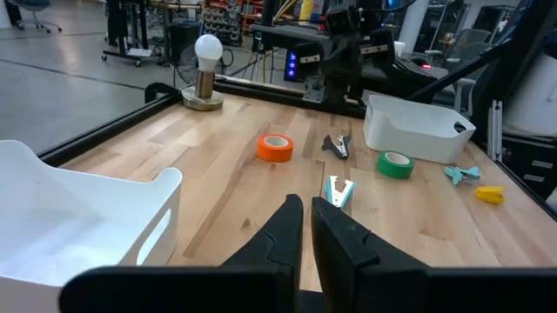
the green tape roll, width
about 5.9 centimeters
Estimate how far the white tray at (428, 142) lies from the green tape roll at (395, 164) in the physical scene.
about 13.8 centimeters
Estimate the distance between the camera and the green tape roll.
about 48.8 centimeters
